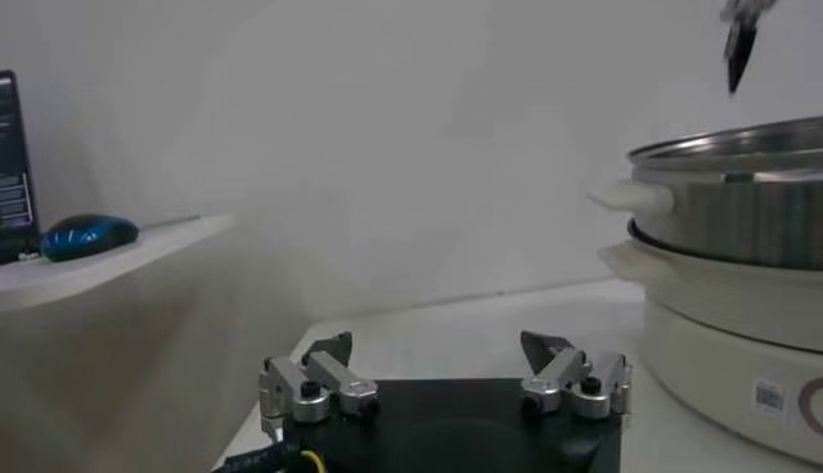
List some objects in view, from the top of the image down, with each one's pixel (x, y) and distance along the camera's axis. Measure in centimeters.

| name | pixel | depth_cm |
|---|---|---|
| black laptop | [18, 221] | 58.5 |
| blue computer mouse | [73, 237] | 39.0 |

